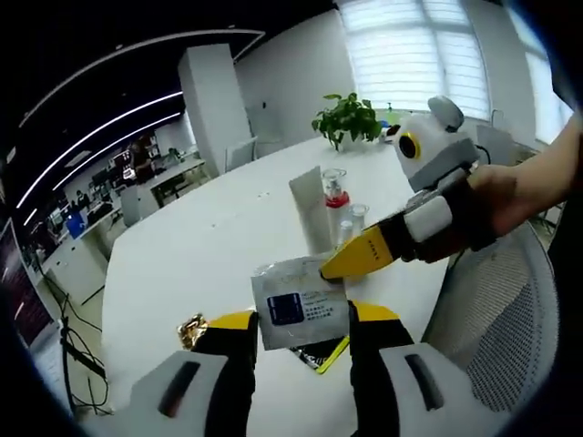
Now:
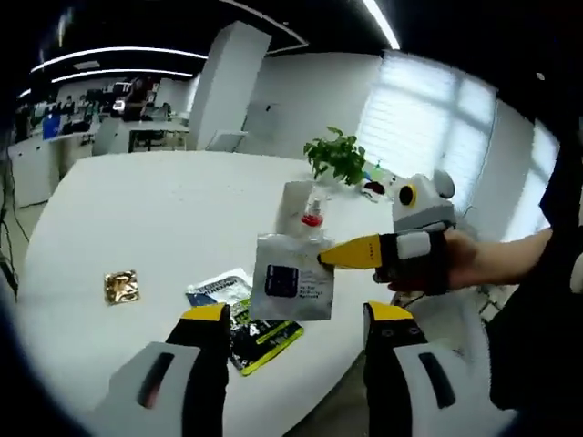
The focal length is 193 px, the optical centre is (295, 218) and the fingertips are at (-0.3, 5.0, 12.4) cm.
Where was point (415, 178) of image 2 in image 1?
[411, 124]
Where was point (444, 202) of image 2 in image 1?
[454, 138]
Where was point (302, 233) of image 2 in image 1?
[332, 219]
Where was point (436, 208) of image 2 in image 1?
[446, 151]
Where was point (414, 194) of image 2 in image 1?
[415, 143]
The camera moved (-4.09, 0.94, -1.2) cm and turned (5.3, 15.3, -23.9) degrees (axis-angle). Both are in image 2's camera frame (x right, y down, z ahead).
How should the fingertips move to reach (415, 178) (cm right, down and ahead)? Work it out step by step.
Match in image 1: (411, 124)
Lens distortion: too large to triangulate
Depth ≈ 19.6 cm
Right of the camera ≈ 14.4 cm
Down from the camera ≈ -4.7 cm
From the fingertips = (right, down, depth) − fingertips = (14.4, -4.7, 19.6) − (-0.3, 5.0, 12.4) = (14.7, -9.7, 7.2) cm
Between the fingers? no
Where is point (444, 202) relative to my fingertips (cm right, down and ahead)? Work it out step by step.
Match in image 1: (454, 138)
Lens distortion: too large to triangulate
Depth ≈ 17.3 cm
Right of the camera ≈ 17.0 cm
Down from the camera ≈ -1.8 cm
From the fingertips = (right, down, depth) − fingertips = (17.0, -1.8, 17.3) − (-0.3, 5.0, 12.4) = (17.3, -6.8, 4.9) cm
Between the fingers? no
